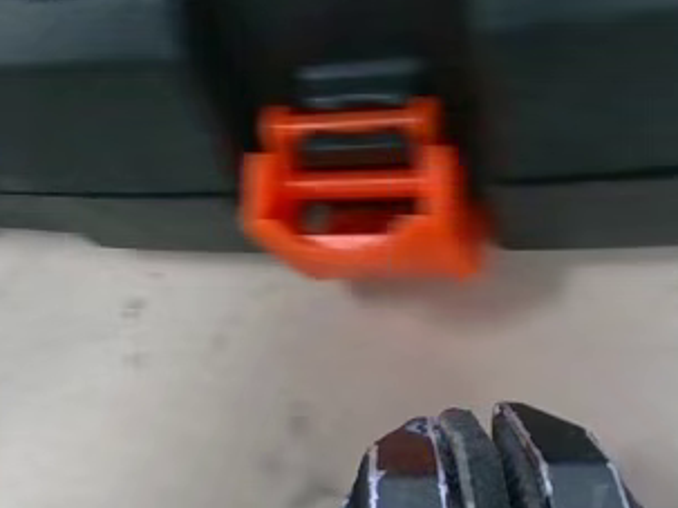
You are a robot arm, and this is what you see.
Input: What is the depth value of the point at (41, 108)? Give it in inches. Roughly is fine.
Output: ~5 in.
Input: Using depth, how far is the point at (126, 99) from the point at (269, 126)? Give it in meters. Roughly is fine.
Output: ~0.02 m.
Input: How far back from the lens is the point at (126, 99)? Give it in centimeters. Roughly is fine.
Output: ~12 cm.
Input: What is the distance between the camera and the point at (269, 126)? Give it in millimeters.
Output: ~123 mm.
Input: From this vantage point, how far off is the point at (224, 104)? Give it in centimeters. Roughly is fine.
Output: ~12 cm.
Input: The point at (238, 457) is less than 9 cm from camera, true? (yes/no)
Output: No.
